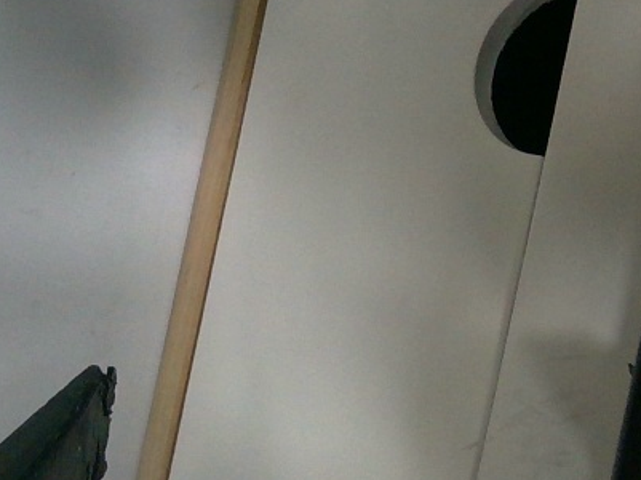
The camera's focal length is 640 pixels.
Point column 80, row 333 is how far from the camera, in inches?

8 in

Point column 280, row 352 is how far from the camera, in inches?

7 in

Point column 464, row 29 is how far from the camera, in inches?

6 in

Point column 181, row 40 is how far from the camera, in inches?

8 in

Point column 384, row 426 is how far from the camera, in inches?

6 in

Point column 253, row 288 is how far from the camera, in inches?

8 in

